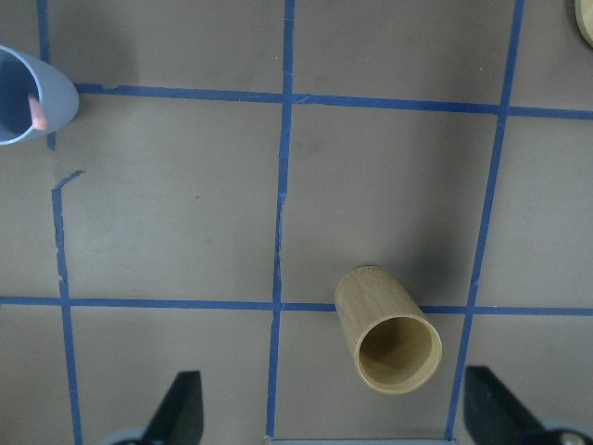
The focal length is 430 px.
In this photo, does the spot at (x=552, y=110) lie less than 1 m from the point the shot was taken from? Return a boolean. true
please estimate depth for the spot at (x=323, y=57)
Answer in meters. ~0.445 m
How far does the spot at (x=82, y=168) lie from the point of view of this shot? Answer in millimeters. ~462 mm
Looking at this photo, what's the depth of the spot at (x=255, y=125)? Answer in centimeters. ~45.9 cm
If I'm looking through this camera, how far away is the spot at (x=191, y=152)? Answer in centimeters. ~46.3 cm
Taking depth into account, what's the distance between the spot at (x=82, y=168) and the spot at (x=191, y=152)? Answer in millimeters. ~118 mm
